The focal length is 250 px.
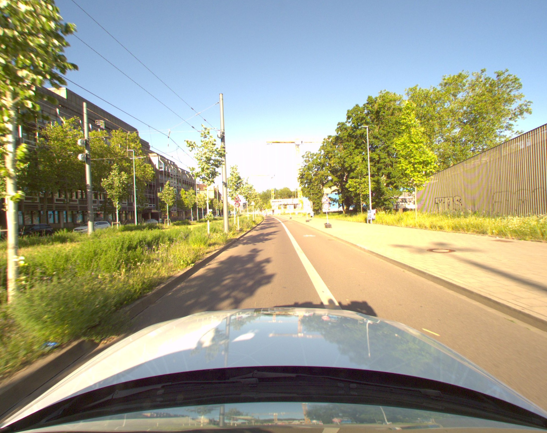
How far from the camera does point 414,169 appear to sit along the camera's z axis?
18.7m

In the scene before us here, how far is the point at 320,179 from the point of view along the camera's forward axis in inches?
2015

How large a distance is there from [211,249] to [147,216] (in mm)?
76840

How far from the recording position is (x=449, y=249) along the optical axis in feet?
27.1

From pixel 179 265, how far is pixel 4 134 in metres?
4.17

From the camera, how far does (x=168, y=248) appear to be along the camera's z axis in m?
9.04

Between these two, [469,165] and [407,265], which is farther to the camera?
[469,165]

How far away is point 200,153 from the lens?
501 inches

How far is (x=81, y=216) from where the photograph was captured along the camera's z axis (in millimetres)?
47969

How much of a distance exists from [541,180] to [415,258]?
15.7 metres

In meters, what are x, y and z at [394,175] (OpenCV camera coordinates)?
(14.75, -4.88, 31.00)

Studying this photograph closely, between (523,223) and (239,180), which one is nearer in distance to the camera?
(523,223)

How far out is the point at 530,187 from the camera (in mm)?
16776

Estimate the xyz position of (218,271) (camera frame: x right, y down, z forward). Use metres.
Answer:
(-1.48, 1.45, 6.79)

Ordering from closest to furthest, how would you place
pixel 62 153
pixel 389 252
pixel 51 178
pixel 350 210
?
pixel 389 252 < pixel 51 178 < pixel 62 153 < pixel 350 210

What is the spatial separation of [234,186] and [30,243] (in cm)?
1416

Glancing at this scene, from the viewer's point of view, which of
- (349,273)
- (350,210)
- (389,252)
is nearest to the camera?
(349,273)

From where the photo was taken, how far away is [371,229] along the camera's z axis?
16777 millimetres

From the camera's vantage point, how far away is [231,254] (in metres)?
9.70

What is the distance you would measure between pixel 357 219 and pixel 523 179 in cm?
1368

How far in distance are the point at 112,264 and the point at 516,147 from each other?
957 inches

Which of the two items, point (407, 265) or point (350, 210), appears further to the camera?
point (350, 210)

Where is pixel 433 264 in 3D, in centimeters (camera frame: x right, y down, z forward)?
(399, 118, 641)
